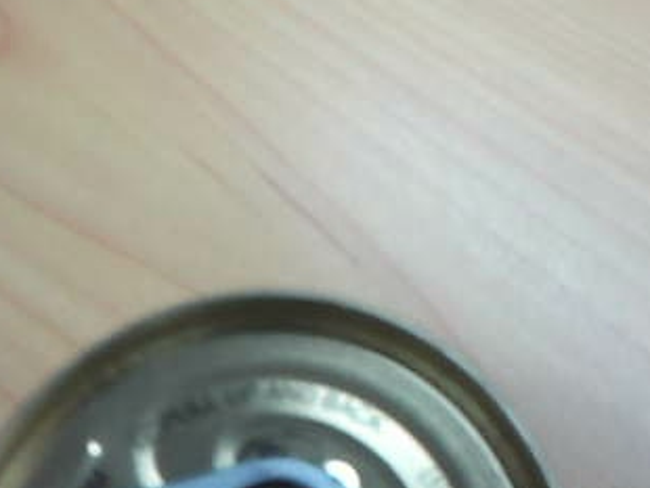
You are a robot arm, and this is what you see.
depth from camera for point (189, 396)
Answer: 9.4 centimetres
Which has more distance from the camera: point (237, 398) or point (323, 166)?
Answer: point (323, 166)
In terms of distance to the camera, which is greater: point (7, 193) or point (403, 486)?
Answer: point (7, 193)
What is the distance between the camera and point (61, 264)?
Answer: 14.6 centimetres
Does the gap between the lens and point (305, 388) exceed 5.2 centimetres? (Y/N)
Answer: Y
